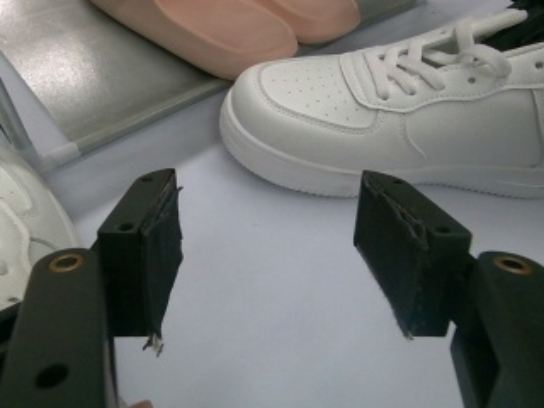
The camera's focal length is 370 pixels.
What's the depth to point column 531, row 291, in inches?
2.7 inches.
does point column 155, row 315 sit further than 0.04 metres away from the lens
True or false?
True.
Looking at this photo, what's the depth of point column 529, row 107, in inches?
9.2 inches.
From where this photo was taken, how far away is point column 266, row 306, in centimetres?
21.2 centimetres.
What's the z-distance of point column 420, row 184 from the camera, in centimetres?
29.1 centimetres.
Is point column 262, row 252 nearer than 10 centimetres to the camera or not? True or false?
False.
